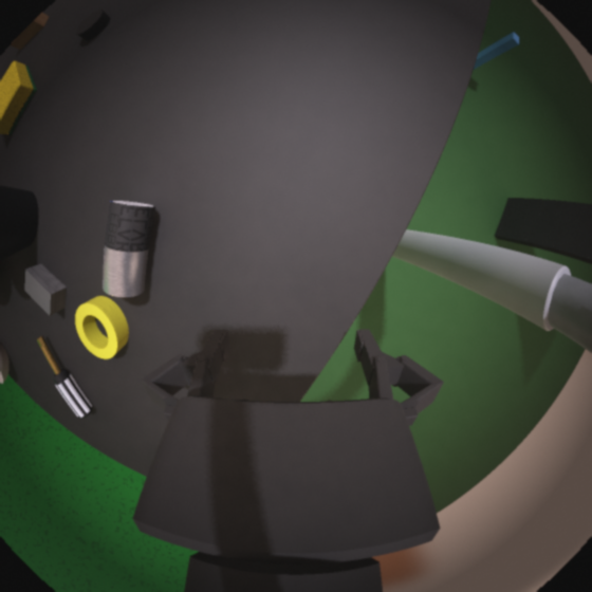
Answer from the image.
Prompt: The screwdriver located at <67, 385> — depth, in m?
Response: approx. 0.167 m

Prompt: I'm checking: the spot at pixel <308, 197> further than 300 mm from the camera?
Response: no

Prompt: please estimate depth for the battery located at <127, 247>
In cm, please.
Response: approx. 11.9 cm

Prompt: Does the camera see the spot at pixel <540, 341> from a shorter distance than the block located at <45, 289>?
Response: no

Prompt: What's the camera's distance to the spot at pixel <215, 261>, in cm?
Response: approx. 15.6 cm

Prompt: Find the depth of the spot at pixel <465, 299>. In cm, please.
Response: approx. 98.3 cm

